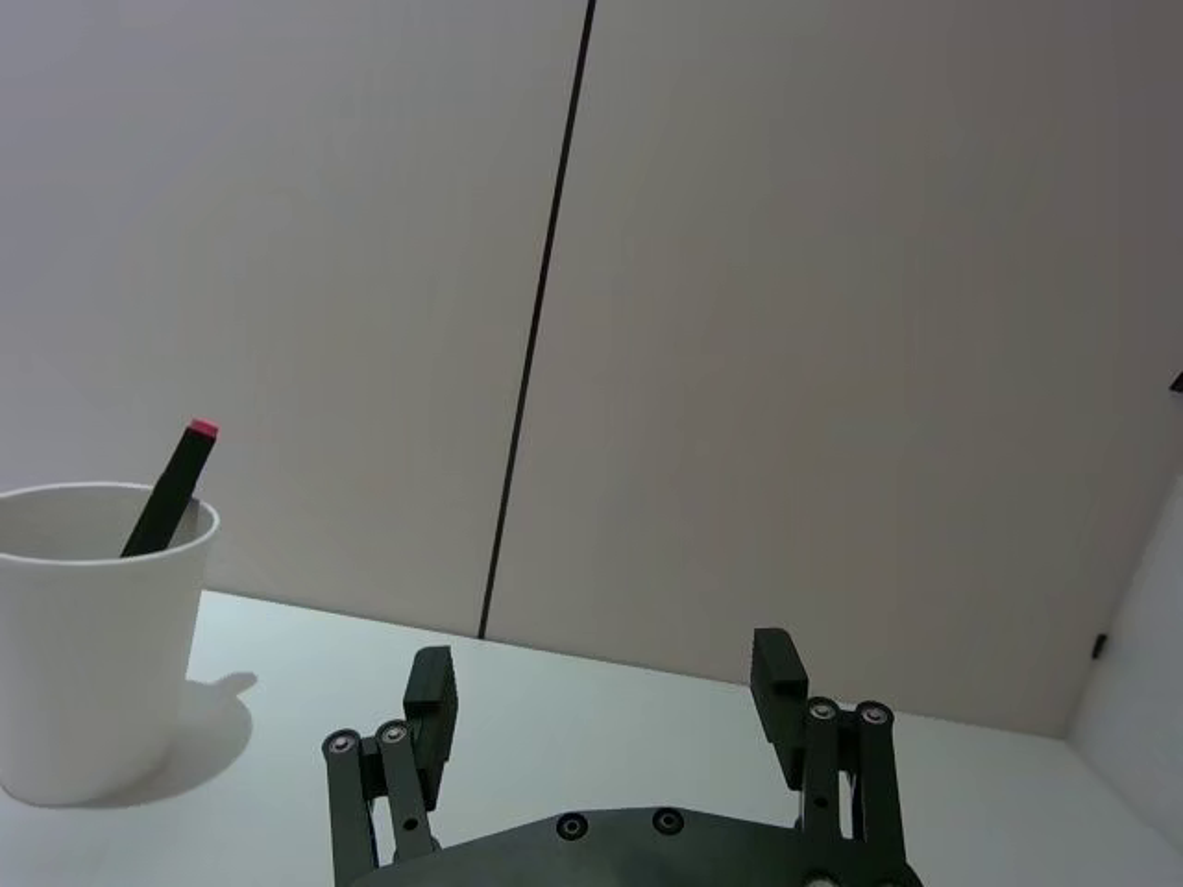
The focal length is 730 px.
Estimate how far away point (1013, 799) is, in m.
0.433
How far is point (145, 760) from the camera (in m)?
0.321
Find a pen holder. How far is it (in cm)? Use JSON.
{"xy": [93, 638], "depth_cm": 27.7}
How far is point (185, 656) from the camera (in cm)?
32.3
